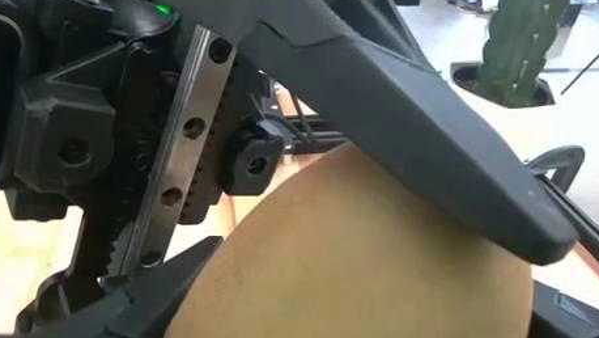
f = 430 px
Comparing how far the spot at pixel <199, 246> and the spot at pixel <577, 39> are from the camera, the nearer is the spot at pixel <199, 246>.
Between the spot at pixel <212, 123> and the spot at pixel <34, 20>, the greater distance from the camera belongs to the spot at pixel <212, 123>.
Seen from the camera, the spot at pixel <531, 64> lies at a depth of 46 cm.
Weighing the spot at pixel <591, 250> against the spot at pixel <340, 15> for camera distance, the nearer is the spot at pixel <340, 15>.
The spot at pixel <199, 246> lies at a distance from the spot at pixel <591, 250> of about 52 cm.
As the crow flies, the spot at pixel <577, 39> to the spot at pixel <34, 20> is 435 cm.
